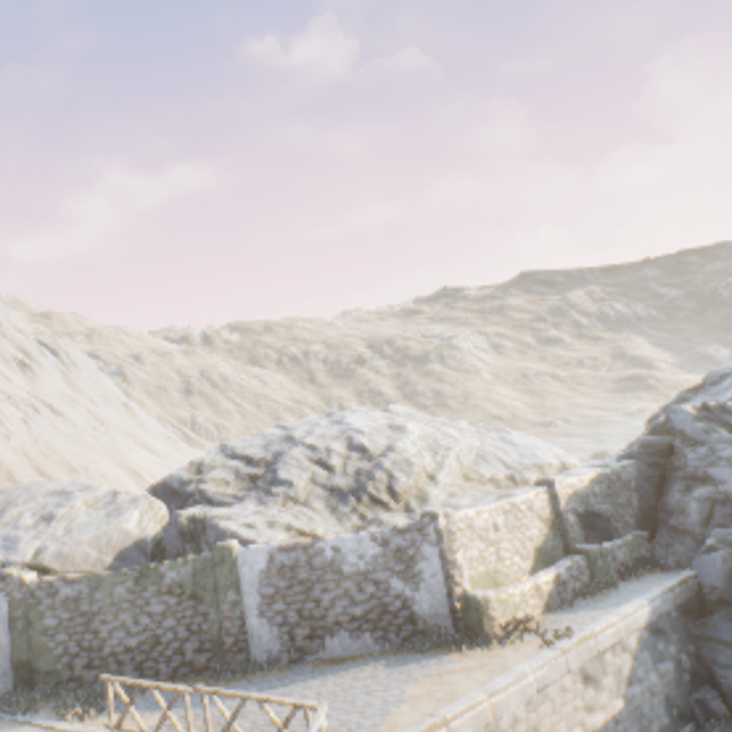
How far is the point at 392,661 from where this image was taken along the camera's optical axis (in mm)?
22890

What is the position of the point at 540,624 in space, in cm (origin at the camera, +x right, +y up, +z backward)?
(434, -646, -2436)

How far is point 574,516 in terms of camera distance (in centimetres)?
2956

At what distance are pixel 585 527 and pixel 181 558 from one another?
13218 millimetres

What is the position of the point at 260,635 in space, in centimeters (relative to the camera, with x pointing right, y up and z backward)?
(-304, -707, -2446)

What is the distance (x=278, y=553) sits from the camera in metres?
24.5

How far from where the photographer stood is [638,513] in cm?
3124

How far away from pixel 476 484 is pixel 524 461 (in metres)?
3.31

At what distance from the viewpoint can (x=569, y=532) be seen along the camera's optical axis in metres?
28.7

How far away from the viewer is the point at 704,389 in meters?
38.1

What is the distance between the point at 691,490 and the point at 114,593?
17736 mm

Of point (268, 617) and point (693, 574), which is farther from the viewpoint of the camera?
point (693, 574)

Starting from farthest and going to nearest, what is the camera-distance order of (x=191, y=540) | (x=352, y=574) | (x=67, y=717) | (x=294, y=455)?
(x=294, y=455)
(x=191, y=540)
(x=352, y=574)
(x=67, y=717)

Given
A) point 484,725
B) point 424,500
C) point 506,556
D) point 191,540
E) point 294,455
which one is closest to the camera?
point 484,725

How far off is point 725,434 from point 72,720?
20814 mm

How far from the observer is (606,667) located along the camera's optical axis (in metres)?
22.5

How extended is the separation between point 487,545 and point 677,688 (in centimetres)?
568

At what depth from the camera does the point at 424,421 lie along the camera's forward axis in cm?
4150

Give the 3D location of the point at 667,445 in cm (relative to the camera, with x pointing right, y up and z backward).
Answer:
(976, -230, -3033)

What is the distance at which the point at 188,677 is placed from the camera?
24.5m

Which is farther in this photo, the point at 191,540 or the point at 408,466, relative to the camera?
the point at 408,466

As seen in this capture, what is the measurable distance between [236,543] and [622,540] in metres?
12.8

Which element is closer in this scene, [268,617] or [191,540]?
[268,617]
